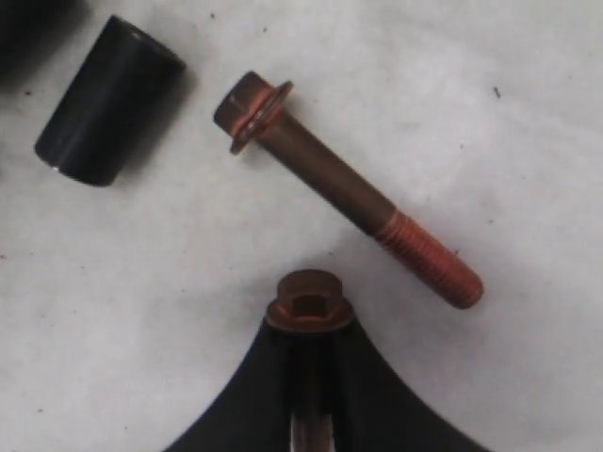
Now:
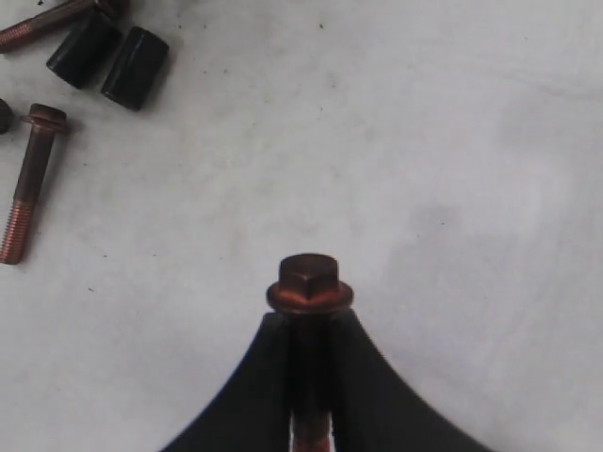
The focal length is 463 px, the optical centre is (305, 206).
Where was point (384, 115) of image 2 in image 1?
[570, 296]
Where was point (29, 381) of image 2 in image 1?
out of view
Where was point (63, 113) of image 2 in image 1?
out of view
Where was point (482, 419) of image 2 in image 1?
out of view
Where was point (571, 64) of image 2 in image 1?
out of view
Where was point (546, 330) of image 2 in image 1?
out of view
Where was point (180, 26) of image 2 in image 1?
[219, 23]
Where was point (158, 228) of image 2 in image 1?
[140, 390]
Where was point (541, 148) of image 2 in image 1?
out of view
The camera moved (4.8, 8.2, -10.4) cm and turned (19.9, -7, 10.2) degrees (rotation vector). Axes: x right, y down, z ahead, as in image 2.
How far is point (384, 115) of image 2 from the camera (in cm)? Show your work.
Match in image 1: (570, 296)
Lens distortion: small
Without the rotation = (570, 296) rotated by (-19.9, 7, -10.2) degrees = (724, 431)
Shift in x = 724 - 384 = 340 px
Pixels from centre = 724 - 305 = 419 px
Depth = (focal length * move right - pixels from centre * move ahead) / shift = (463 * 4.8 - 419 * (-10.4)) / 340 = (2222.4 - (-4357.6)) / 340 = 6580 / 340 = 19.4 cm
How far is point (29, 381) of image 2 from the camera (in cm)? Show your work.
Match in image 1: out of view, so can't triangulate
Depth ≈ 20.4 cm
